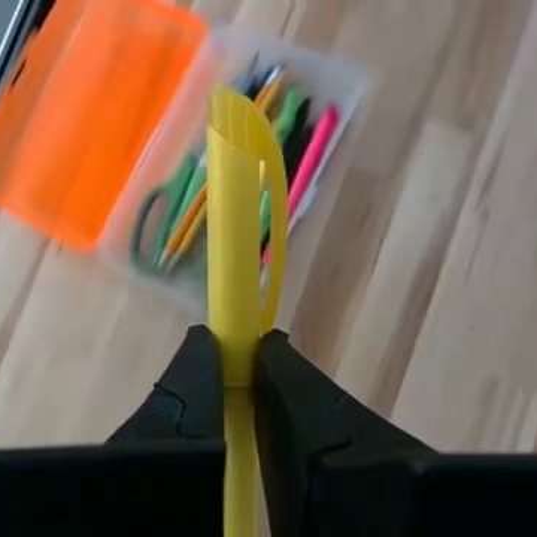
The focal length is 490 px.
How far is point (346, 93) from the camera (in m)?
0.387
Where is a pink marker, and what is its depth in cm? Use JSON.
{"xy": [327, 124], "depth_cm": 36.9}
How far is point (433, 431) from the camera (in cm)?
33.1
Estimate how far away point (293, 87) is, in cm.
38.5
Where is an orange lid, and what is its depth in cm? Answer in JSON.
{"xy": [99, 72], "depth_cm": 43.3}
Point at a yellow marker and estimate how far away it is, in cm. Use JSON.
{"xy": [240, 140], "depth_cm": 9.5}
